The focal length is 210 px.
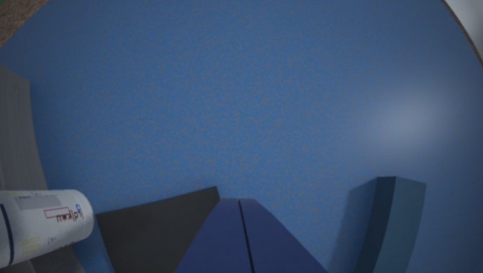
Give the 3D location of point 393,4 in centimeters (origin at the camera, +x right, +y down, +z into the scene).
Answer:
(24.0, -20.1, 21.1)

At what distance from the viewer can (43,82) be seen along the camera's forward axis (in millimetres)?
154

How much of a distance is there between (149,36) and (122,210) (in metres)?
0.160

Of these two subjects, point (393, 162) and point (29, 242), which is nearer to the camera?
point (29, 242)

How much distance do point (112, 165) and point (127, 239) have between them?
2.45 inches

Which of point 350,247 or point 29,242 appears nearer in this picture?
point 29,242

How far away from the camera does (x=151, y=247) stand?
5.12 inches

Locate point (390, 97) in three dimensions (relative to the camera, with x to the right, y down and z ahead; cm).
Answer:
(15.8, -4.1, 17.5)

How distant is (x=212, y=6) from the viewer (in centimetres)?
18.0

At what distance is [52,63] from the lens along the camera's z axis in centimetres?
15.8

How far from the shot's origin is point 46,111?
0.148 metres

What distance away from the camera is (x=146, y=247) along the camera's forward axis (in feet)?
0.425

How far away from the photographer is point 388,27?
0.646ft

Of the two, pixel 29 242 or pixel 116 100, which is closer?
pixel 29 242

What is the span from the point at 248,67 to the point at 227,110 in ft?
0.139

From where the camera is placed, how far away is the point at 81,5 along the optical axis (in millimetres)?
176

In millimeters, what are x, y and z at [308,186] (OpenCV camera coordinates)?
(53, 39, 153)

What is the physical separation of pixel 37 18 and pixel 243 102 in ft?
1.201

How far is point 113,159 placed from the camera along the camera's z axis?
0.146 m

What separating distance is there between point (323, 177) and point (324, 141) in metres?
0.029

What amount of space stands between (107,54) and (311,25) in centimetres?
21.0
